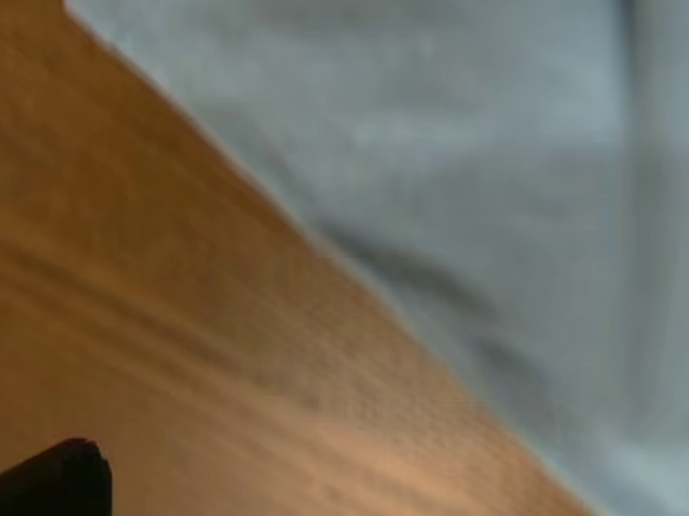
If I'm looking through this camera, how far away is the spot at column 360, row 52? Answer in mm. Looks like 162 mm.
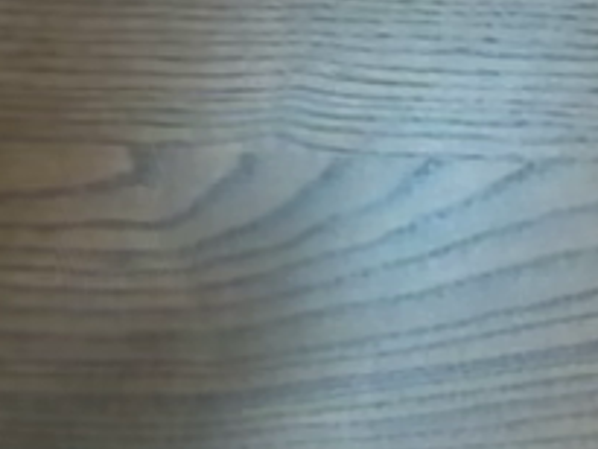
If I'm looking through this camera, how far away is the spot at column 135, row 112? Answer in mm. Looks like 311 mm.
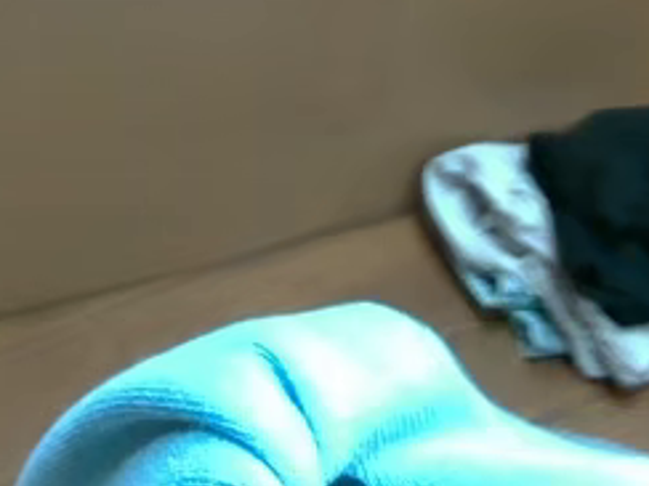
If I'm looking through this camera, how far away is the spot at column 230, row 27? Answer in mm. Looks like 637 mm.
